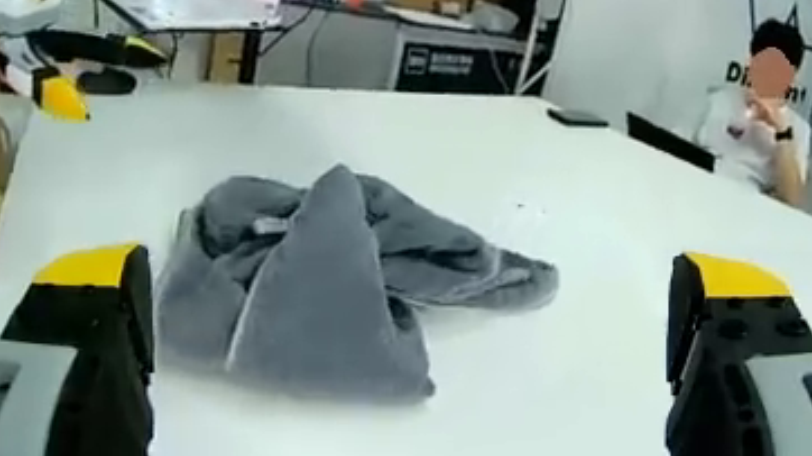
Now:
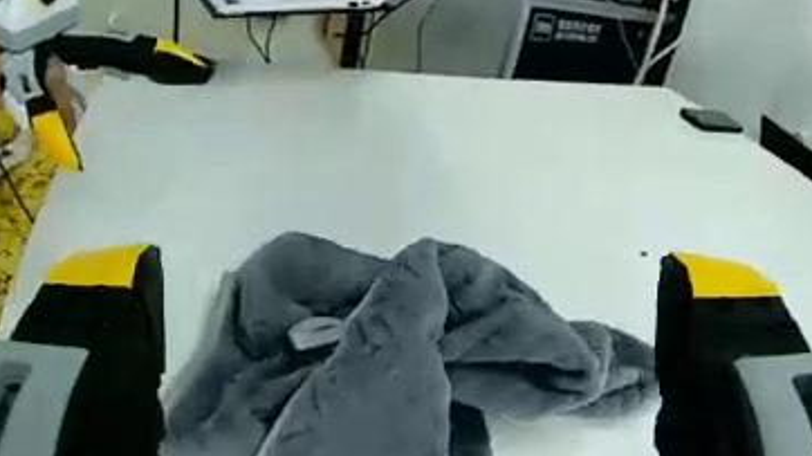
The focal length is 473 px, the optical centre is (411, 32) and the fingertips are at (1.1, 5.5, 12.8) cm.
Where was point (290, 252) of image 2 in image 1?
[237, 186]
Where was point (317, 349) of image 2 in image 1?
[272, 234]
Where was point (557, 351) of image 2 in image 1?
[456, 233]
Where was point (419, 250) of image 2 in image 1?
[337, 173]
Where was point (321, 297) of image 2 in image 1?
[268, 208]
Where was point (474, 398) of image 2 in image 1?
[396, 281]
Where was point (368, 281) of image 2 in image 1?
[301, 197]
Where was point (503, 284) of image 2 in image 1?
[402, 199]
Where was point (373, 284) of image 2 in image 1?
[305, 196]
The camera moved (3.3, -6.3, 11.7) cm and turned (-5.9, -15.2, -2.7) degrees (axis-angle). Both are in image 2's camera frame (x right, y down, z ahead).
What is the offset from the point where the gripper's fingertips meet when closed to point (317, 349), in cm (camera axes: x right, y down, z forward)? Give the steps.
Same point in image 1: (272, 234)
Lens distortion: too large to triangulate
Depth ≈ 20.7 cm
Right of the camera ≈ -5.0 cm
Down from the camera ≈ 16.8 cm
Offset = (right, down, depth) - fingertips = (-5.0, 16.8, 20.7) - (1.1, 5.5, 12.8) = (-6.1, 11.3, 7.9) cm
Between the fingers? no
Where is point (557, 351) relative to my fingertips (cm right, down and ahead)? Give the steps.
Same point in image 1: (456, 233)
Lens distortion: too large to triangulate
Depth ≈ 22.8 cm
Right of the camera ≈ 8.8 cm
Down from the camera ≈ 19.2 cm
Offset = (right, down, depth) - fingertips = (8.8, 19.2, 22.8) - (1.1, 5.5, 12.8) = (7.7, 13.7, 10.0) cm
Between the fingers? no
